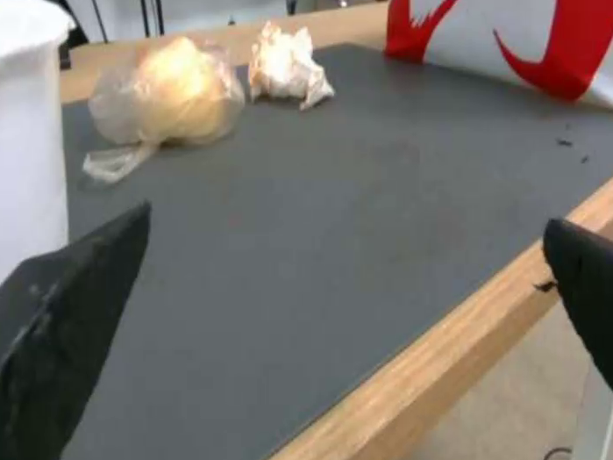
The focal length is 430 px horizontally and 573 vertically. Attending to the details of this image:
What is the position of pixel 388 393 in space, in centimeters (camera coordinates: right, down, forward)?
(3.2, 4.7, 16.3)

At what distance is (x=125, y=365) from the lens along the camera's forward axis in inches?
6.82

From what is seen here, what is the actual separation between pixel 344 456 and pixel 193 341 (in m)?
0.075

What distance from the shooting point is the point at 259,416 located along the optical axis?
155 millimetres

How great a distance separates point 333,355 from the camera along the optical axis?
0.176 m

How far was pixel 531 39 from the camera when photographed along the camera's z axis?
0.400m

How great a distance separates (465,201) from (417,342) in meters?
0.111

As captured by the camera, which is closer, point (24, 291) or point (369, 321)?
point (24, 291)

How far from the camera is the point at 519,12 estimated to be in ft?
1.297

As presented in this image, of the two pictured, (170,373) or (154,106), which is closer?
(170,373)

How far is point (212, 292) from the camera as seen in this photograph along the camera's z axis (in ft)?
0.675

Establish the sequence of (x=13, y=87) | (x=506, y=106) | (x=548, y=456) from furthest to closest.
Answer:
(x=548, y=456) → (x=506, y=106) → (x=13, y=87)

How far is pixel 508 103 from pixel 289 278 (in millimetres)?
296

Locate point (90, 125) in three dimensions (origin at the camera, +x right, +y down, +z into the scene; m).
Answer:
(-0.189, -0.069, 0.373)

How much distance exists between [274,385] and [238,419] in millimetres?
17

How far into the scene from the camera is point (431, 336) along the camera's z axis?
18.4 cm

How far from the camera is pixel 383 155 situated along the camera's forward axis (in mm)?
320

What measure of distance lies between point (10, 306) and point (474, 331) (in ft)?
0.557

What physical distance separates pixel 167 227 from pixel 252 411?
122 millimetres

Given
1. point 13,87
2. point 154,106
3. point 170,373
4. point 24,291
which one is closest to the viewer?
point 24,291

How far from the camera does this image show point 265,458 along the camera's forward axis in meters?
0.144

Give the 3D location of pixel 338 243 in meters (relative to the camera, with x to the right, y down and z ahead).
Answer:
(0.018, 0.005, 0.236)

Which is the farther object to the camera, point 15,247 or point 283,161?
point 283,161
